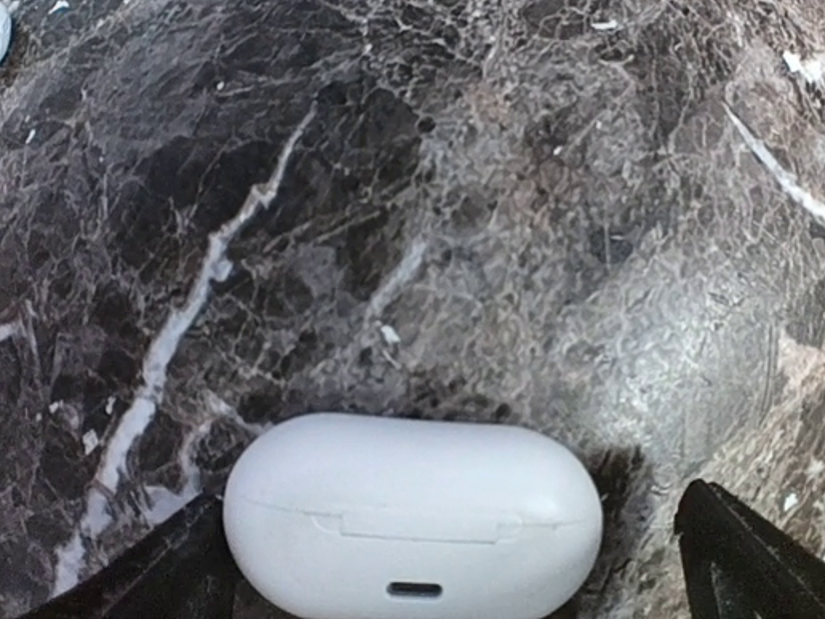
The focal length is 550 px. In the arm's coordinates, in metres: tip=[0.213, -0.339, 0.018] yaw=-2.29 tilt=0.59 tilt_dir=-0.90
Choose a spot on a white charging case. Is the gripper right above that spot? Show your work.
White charging case: pixel (358, 515)
Spot straight below the gripper: (460, 528)
Offset right in the picture: about -0.019 m
Offset up in the picture: about 0.008 m
Picture right, in the arm's axes = (cos(yaw), sin(yaw)) = (cos(-2.29), sin(-2.29)) = (-0.659, -0.752)
Picture up, in the arm's axes = (-sin(yaw), cos(yaw)) = (0.752, -0.659)
Move = offset right * picture right + offset up * picture up = -0.019 * (-0.659, -0.752) + 0.008 * (0.752, -0.659) = (0.019, 0.009) m
New position = tip + move = (0.213, -0.339) + (0.019, 0.009) = (0.232, -0.330) m
Distance to move = sqrt(0.019^2 + 0.009^2) = 0.021 m
Lined up (within 0.02 m)? 0.021 >= 0.02, so no
